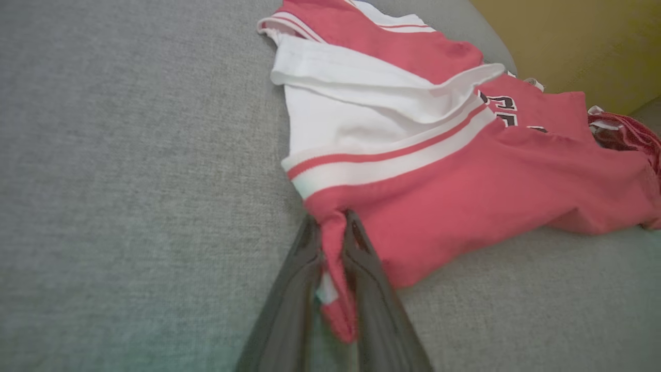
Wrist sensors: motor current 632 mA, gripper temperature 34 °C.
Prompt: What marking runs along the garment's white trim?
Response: A red stripe runs along the white trim.

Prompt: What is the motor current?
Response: The motor current is 632 mA.

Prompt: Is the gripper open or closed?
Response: Closed on the fabric

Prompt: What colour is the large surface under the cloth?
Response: The surface under the cloth is grey.

Prompt: If you measured straight from pixel (83, 182) to pixel (477, 223) with a ruler, what would you get? Spell it out.
Response: sixteen centimetres

Prompt: If you measured from the camera, would the garment @ (465, 196) or pixel (466, 79) be closer?
Response: the garment @ (465, 196)

Prompt: Give the 3D distance separating pixel (445, 92) and the garment @ (465, 196). Spell it out.
Response: six centimetres

Prompt: Tell me the distance from the camera to pixel (445, 92). Spell it out.
Response: fifteen centimetres

